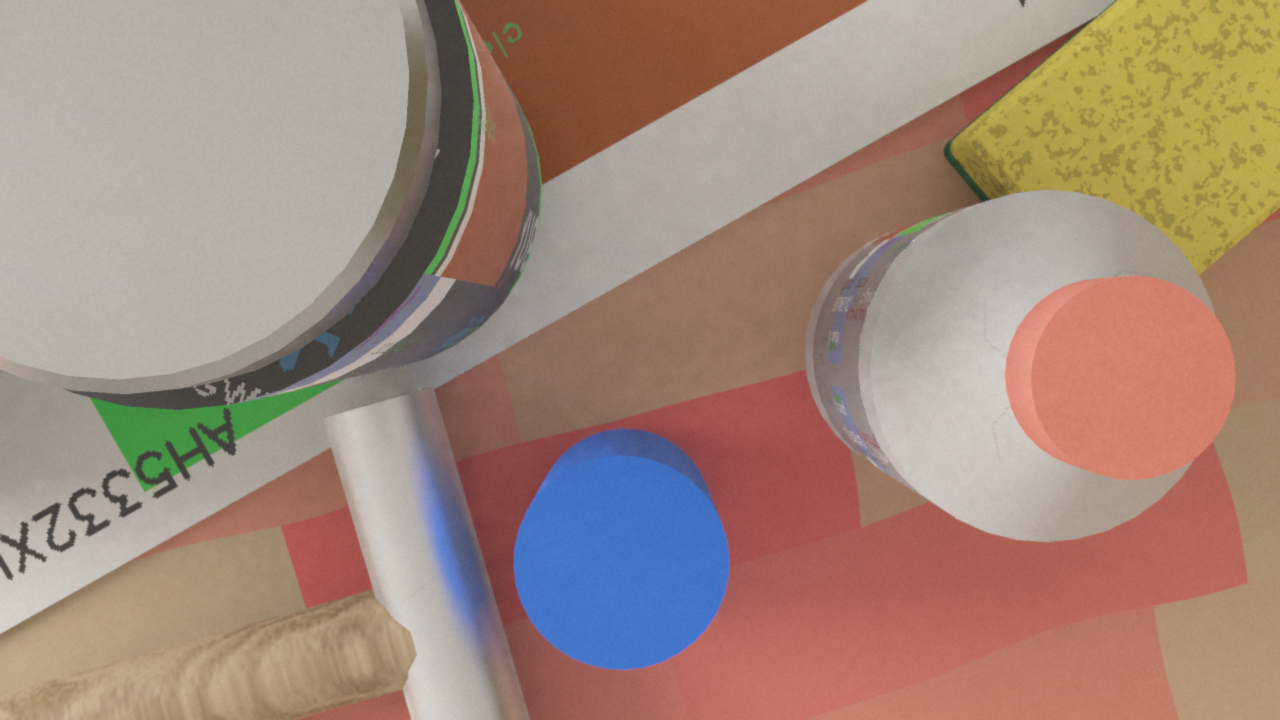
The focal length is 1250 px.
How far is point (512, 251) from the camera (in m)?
0.263
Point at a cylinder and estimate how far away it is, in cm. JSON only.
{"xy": [622, 552], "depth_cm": 25.2}
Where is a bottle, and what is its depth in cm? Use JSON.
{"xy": [1024, 363], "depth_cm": 18.6}
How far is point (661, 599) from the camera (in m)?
0.253
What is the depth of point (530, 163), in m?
0.271
